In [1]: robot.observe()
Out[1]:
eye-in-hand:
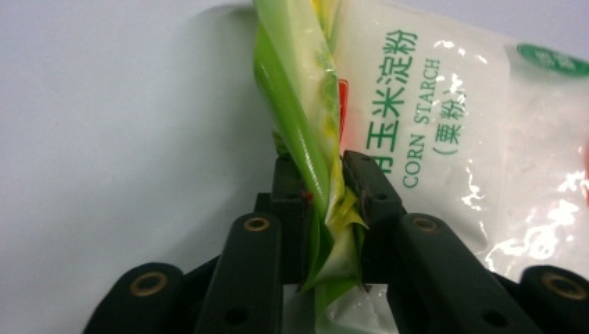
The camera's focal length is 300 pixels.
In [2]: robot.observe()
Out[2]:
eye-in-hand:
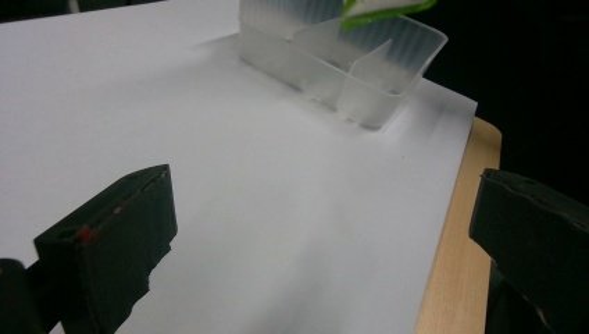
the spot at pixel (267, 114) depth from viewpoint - 0.326 m
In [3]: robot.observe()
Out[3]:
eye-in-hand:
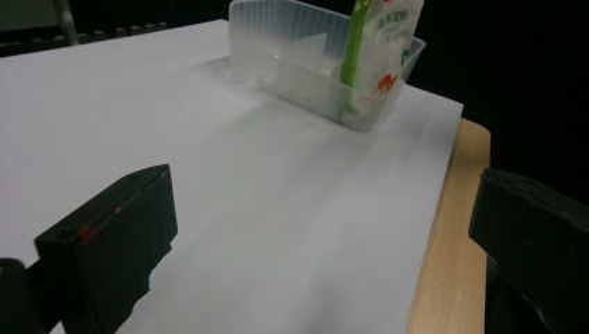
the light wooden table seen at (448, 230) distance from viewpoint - 0.284 m
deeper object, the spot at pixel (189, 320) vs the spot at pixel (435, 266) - the spot at pixel (435, 266)
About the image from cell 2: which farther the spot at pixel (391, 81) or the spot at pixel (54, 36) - the spot at pixel (391, 81)
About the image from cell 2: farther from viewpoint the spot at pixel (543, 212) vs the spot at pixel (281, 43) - the spot at pixel (281, 43)
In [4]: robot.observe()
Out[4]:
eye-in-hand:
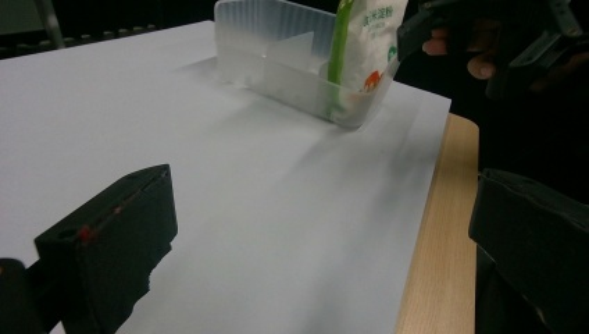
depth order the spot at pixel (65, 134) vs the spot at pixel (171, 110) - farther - the spot at pixel (171, 110)
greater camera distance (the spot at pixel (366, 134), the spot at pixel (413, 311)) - the spot at pixel (366, 134)
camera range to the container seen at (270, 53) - 0.375 m
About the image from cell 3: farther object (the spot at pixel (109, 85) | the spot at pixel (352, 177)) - the spot at pixel (109, 85)
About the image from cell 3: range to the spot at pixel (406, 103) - 0.456 m
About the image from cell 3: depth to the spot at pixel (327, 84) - 0.343 m
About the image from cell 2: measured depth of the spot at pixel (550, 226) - 0.063 m
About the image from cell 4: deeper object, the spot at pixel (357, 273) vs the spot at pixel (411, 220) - the spot at pixel (411, 220)
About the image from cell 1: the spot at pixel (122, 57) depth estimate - 0.134 m
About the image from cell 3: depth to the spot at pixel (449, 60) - 0.590 m
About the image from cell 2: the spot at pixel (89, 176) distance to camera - 0.222 m
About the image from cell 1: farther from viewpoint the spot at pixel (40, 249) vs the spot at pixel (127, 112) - the spot at pixel (127, 112)
